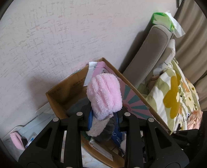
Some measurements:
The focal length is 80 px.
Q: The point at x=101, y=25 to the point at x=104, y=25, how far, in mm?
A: 8 mm
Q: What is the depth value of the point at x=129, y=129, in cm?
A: 5.4 cm
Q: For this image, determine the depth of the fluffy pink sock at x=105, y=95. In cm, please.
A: 9.0 cm
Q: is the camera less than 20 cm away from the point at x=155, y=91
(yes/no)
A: no
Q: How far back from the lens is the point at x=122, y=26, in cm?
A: 18.9 cm
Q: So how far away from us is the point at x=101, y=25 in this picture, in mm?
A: 145 mm
